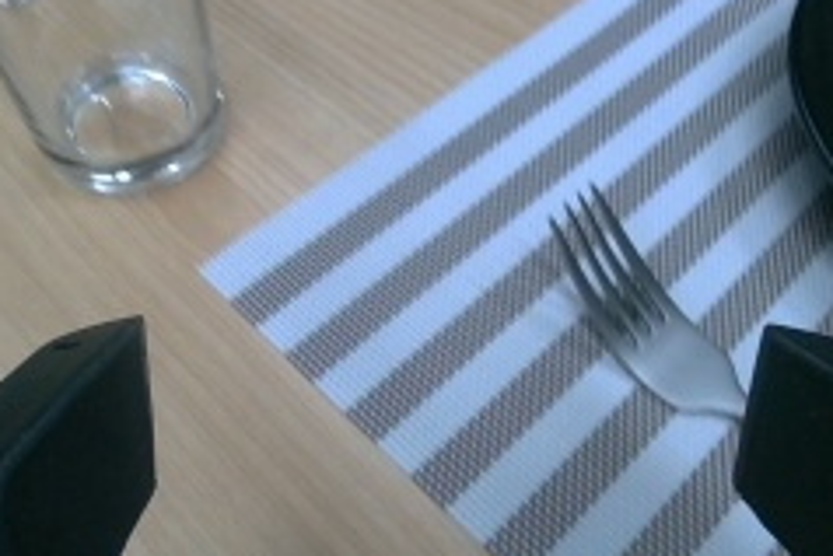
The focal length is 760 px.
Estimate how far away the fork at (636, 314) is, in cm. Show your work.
Real size ≈ 7.0 cm
Opposite edges: (561, 215), (713, 415)
Size in the image = sqrt((713 - 561)^2 + (415 - 215)^2) = 251 px
Distance = focal length * real size / size in the image = 760 * 7.0 / 251 = 21.2 cm
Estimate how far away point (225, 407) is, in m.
0.19
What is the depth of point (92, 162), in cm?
21.3
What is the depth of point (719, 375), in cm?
18.9
